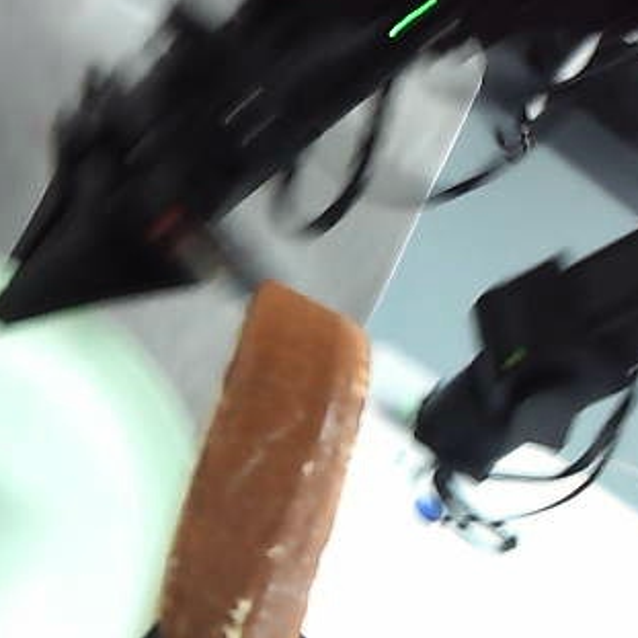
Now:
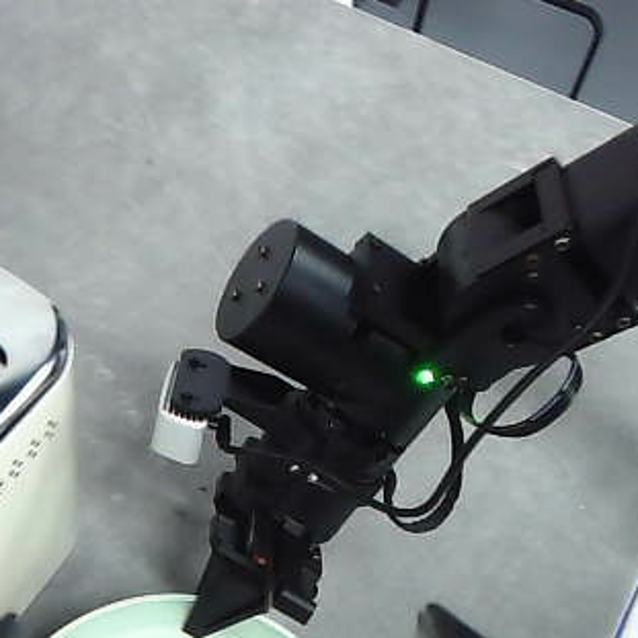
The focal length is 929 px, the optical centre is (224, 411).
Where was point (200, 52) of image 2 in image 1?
out of view
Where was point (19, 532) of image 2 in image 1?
out of view
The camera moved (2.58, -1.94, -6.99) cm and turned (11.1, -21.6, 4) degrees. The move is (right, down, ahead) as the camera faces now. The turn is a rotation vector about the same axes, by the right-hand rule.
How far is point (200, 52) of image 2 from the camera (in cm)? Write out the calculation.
Same point in image 1: out of view, so can't triangulate
Depth by eye ≈ 96.3 cm
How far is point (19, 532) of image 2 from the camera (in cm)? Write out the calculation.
Same point in image 1: out of view, so can't triangulate
Depth by eye ≈ 45.9 cm
